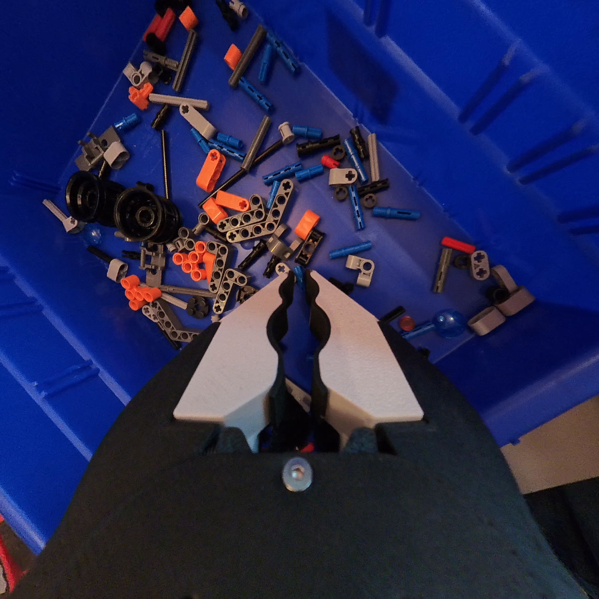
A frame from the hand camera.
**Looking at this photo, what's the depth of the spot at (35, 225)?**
164 mm

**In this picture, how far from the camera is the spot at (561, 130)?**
64 mm

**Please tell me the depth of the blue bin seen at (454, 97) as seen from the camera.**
81 mm

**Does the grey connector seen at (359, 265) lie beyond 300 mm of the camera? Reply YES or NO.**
NO

